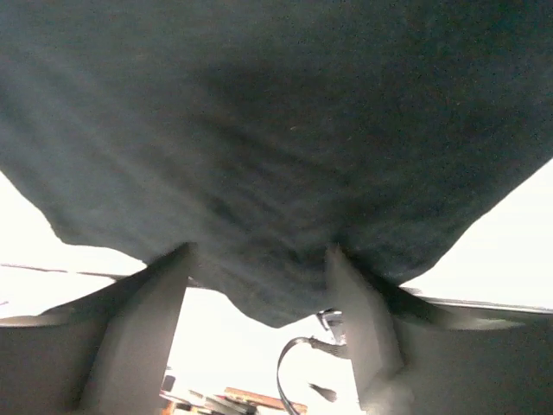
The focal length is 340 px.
### Camera distance of point (391, 169)? Give it in centimeters. A rough figure will do.
roughly 10 cm

### Which one is closer to the lens, point (405, 45) or point (18, 157), in this image?
point (405, 45)

### How far off is point (394, 250) from whoever took this picture? Give it in centimeters. A rough figure will do.
roughly 13 cm

